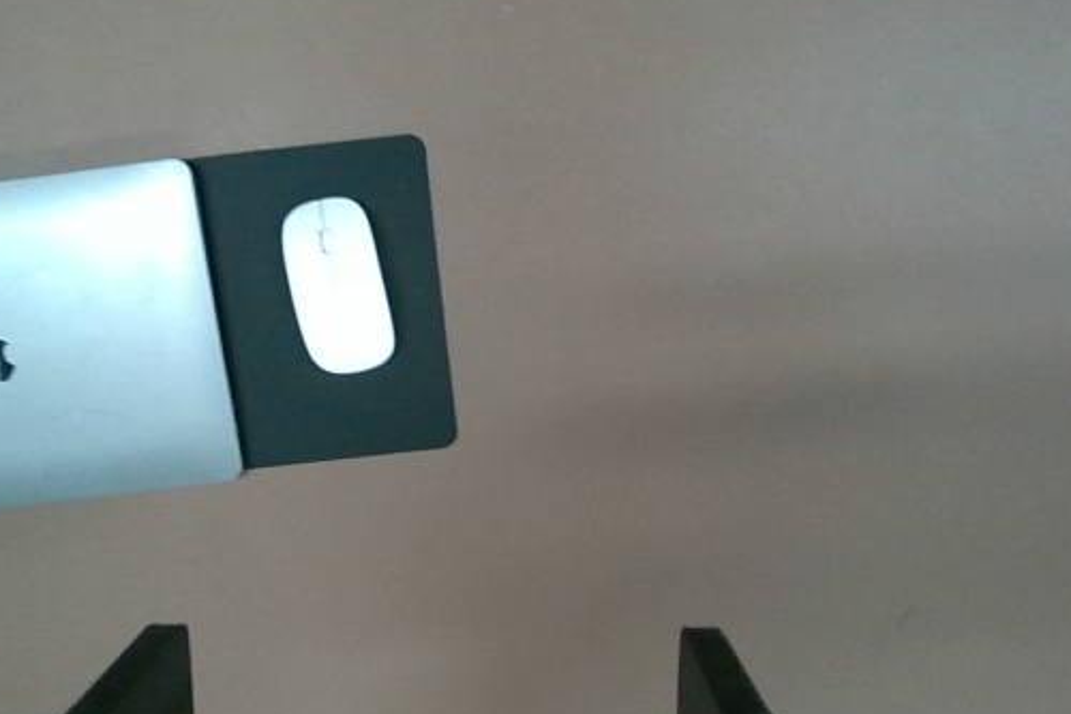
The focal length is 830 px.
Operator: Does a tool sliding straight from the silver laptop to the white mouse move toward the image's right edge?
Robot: yes
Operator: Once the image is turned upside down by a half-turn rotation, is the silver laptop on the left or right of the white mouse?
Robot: right
